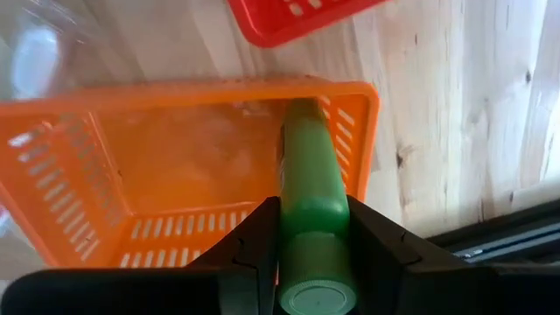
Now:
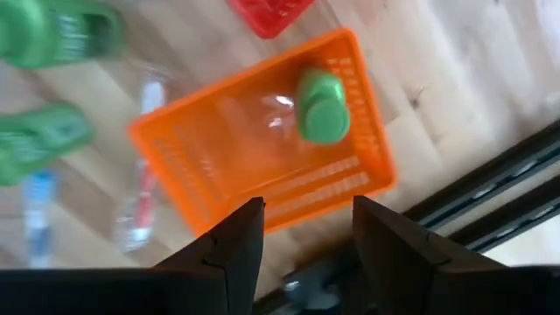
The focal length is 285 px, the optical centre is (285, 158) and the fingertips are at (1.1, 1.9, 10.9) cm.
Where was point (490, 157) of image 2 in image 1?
[448, 230]
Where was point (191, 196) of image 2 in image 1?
[61, 221]
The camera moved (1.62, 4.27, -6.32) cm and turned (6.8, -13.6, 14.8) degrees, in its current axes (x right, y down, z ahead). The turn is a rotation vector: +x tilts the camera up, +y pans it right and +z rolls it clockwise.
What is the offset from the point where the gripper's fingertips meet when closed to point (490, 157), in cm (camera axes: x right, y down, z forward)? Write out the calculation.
Same point in image 1: (448, 230)
Lens distortion: small
Without the rotation = (448, 230) rotated by (-6.8, 13.6, -14.8) degrees = (584, 220)
Shift in x = 584 - 490 = 94 px
Pixels from centre = 584 - 285 = 299 px
Depth = (focal length * move right - pixels from centre * move ahead) / shift = (285 * 1.62 - 299 * (-6.32)) / 94 = (461.7 - (-1889.68)) / 94 = 2351.38 / 94 = 25.0 cm
Right of the camera ~ 18.2 cm
Down from the camera ~ -0.1 cm
From the fingertips = (right, down, depth) - fingertips = (18.2, -0.1, 25.0) - (1.1, 1.9, 10.9) = (17.1, -2.0, 14.1) cm
Between the fingers? no
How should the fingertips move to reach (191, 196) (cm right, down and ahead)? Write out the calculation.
Same point in image 1: (61, 221)
Lens distortion: small
Without the rotation = (61, 221) rotated by (-6.8, 13.6, -14.8) degrees = (172, 289)
Shift in y = 289 - 196 = 93 px
Pixels from centre = 289 - 158 = 131 px
Depth = (focal length * move down - pixels from centre * move ahead) / shift = (285 * 4.27 - 131 * (-6.32)) / 93 = (1216.95 - (-827.92)) / 93 = 2044.87 / 93 = 22.0 cm
Right of the camera = (x - centre x) * depth / focal length = (191 - 285) * 22.0 / 285 = -7.3 cm
Down from the camera = (y - centre y) * depth / focal length = (196 - 158) * 22.0 / 285 = 2.9 cm
From the fingertips = (right, down, depth) - fingertips = (-7.3, 2.9, 22.0) - (1.1, 1.9, 10.9) = (-8.4, 1.0, 11.1) cm
Between the fingers? no
